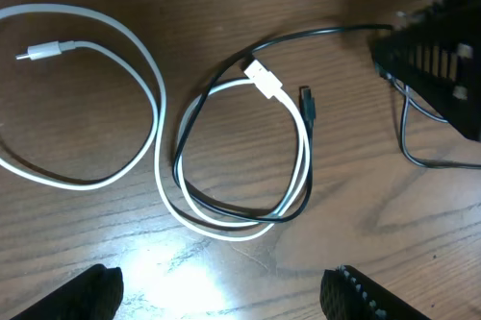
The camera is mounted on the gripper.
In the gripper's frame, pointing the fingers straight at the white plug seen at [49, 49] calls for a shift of 100 mm to the left and 58 mm up.
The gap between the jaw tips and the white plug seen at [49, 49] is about 167 mm.
